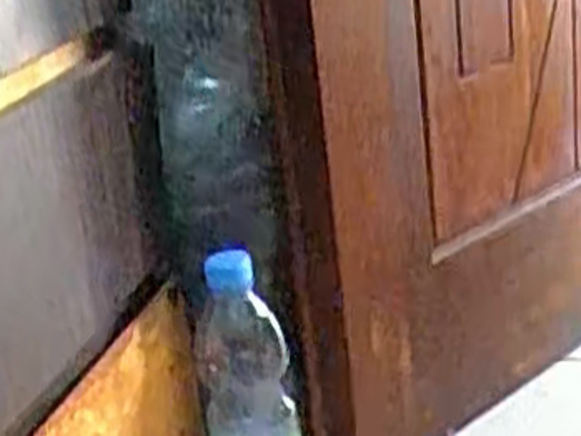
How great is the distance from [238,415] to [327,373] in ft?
0.38

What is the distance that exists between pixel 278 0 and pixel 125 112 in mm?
124

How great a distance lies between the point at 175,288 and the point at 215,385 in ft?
0.25

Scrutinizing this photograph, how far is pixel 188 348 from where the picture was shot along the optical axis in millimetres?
794

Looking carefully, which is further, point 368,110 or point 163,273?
point 368,110

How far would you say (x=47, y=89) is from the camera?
666mm

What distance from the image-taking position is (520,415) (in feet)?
3.65

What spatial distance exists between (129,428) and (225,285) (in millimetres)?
116

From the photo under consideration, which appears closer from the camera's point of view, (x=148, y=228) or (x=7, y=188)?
(x=7, y=188)

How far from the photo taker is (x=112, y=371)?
713 millimetres

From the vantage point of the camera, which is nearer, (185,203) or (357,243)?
(185,203)

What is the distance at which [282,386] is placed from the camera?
805mm

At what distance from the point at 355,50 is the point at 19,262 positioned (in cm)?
38.0

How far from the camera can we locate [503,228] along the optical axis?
3.152ft

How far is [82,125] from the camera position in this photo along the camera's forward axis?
70.5 cm

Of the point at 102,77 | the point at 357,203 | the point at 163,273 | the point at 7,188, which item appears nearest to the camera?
the point at 7,188

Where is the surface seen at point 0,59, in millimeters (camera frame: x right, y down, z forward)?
(-152, -83, 598)

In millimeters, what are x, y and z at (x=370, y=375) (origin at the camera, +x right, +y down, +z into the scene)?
(65, 129, 924)

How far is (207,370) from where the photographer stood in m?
0.80

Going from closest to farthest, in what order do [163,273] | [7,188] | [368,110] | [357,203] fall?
1. [7,188]
2. [163,273]
3. [368,110]
4. [357,203]

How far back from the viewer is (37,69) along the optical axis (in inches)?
25.76

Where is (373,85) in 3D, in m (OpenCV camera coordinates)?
(0.067, -0.107, 0.916)

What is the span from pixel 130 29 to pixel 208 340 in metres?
0.22
